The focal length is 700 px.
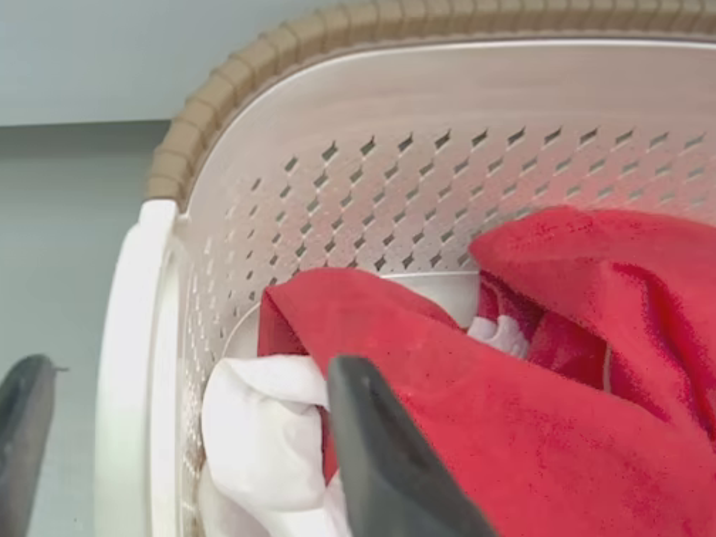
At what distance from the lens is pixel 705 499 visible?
7.90 inches

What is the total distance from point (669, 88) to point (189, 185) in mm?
148

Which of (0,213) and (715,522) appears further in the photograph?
(0,213)

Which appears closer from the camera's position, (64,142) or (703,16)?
(703,16)

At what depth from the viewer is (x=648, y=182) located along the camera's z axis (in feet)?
0.895

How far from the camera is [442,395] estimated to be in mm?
214

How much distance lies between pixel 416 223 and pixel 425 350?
0.062 m

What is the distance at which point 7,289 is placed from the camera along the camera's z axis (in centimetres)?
29.3

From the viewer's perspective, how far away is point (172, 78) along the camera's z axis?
277 mm

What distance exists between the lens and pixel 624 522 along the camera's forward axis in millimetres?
204

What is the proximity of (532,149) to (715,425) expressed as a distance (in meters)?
0.105

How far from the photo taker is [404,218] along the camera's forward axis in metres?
0.265

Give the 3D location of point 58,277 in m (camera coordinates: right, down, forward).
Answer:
(-0.134, 0.003, 0.299)

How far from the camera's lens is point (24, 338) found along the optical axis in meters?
0.287

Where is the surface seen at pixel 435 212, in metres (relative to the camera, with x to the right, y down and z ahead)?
(0.026, -0.019, 0.266)

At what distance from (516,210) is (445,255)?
0.097 feet

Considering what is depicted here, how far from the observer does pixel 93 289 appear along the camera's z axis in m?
0.300

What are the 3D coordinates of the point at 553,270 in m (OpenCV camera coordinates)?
(0.063, 0.002, 0.253)

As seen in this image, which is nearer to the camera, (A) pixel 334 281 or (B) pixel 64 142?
(A) pixel 334 281

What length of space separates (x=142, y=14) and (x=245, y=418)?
14.4 centimetres
